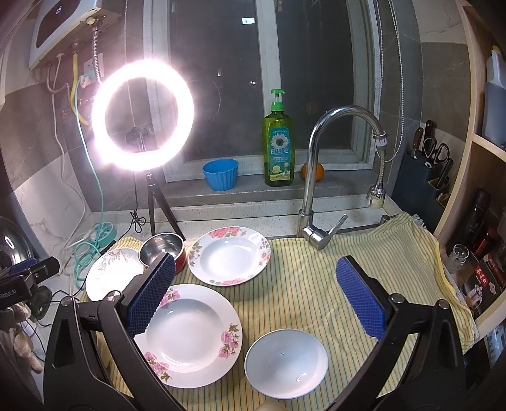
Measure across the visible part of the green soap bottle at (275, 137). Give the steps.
Real span ~ 8.3 cm
Endpoints: (263, 138), (293, 137)
Span in pixels = sqrt((293 - 263)**2 + (138 - 137)**2) = 30 px
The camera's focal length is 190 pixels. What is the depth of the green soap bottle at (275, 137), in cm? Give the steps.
Depth = focal length * real span / span in pixels = 190 * 8.3 / 30 = 52.6 cm
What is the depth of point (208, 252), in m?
0.429
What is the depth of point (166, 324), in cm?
27.7
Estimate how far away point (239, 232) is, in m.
0.469
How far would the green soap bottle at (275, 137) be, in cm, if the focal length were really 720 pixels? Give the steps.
Depth = focal length * real span / span in pixels = 720 * 8.3 / 30 = 199.2 cm
